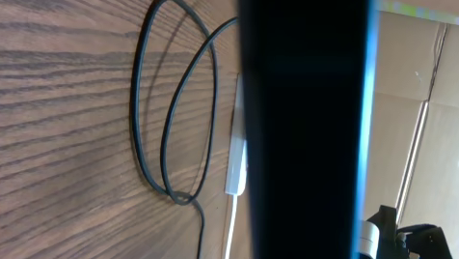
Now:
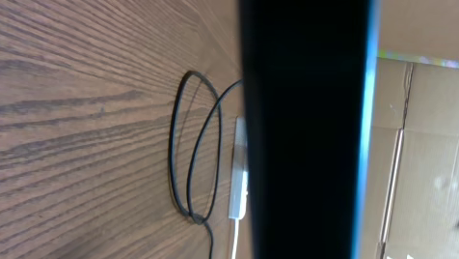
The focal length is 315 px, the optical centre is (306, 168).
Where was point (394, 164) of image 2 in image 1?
[415, 140]
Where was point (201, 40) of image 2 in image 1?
out of view
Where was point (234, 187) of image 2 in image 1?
[233, 158]
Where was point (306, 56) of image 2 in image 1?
on the gripper
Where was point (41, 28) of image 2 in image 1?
out of view
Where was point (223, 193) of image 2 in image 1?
[218, 165]
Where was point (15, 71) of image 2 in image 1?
out of view
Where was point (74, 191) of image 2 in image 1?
out of view
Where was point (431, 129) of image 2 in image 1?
out of view
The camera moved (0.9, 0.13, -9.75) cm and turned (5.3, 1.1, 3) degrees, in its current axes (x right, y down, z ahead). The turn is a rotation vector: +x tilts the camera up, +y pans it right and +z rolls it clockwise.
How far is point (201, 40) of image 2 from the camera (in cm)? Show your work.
Match in image 1: out of view, so can't triangulate
Depth ≈ 37.5 cm
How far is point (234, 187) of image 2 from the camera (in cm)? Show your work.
Match in image 1: (233, 158)
Lens distortion: small
Corrected for the turn = (233, 158) rotated by (-5.3, -1.1, -3) degrees = (227, 191)
Shift in x = 227 - 234 = -7 px, too small to triangulate
Depth ≈ 62.9 cm
